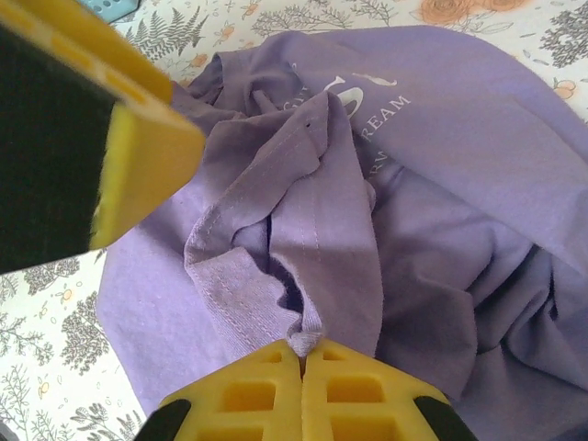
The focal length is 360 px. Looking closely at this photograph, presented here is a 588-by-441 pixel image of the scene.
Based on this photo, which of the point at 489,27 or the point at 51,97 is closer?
the point at 51,97

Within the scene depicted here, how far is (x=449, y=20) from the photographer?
0.913ft

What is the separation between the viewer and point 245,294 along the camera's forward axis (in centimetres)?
12.6

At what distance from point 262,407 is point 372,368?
0.024 m

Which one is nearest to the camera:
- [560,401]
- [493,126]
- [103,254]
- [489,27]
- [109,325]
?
[560,401]

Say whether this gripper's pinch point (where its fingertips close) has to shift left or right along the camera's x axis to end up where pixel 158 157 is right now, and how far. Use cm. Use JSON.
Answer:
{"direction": "left", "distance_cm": 3.3}

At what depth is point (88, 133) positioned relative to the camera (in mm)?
65

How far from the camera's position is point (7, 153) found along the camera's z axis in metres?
0.060

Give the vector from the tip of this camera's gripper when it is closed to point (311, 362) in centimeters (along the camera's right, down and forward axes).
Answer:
(0.2, -0.5, -1.7)

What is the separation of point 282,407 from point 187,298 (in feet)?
0.509

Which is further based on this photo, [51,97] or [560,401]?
[560,401]

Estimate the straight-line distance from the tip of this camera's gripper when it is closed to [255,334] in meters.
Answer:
0.025

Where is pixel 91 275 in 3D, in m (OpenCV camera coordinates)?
(-0.174, 0.047, 0.302)

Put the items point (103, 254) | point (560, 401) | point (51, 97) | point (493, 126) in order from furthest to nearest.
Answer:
1. point (103, 254)
2. point (493, 126)
3. point (560, 401)
4. point (51, 97)

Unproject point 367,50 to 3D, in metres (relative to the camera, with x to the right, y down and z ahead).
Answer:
(0.054, -0.130, 0.272)

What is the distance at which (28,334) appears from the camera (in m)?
0.299

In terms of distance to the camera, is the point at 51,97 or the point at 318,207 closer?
the point at 51,97

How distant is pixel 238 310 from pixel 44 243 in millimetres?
64

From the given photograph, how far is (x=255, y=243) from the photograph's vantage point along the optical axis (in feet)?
0.549

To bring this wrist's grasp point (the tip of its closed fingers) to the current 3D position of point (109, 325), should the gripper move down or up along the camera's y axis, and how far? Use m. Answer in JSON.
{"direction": "down", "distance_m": 0.030}

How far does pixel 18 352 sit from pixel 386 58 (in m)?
0.376

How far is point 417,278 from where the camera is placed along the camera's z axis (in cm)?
15.8

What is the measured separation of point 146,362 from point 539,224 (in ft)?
0.686

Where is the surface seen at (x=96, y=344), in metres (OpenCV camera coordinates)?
(-0.153, 0.095, 0.271)

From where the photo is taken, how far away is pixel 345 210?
0.161 meters

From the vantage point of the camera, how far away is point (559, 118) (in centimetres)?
19.2

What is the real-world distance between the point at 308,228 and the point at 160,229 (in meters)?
0.109
